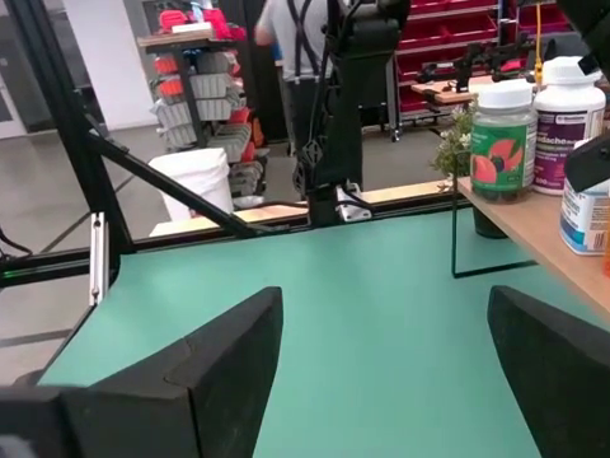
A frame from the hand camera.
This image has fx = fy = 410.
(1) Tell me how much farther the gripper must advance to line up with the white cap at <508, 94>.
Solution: About 31.7 cm along the axis.
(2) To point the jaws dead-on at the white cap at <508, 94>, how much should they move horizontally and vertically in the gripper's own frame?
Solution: The gripper should go 14.6 cm right and 3.9 cm up.
